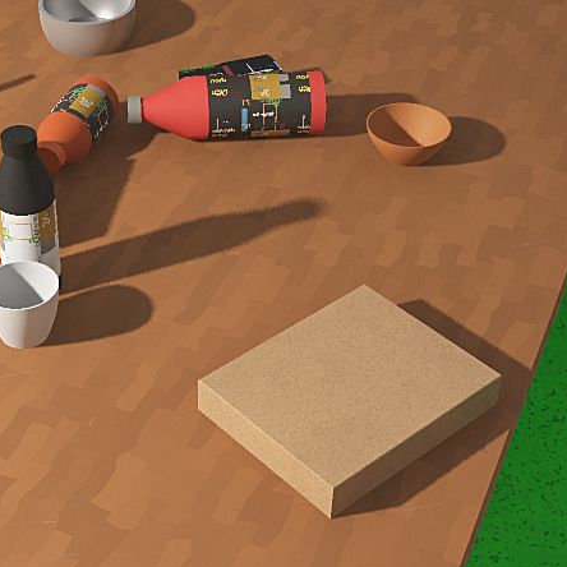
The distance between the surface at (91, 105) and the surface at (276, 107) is 18.7 cm.
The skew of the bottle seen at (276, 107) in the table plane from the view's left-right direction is 7°.
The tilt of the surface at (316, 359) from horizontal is 0°.
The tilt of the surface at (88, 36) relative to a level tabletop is 85°.
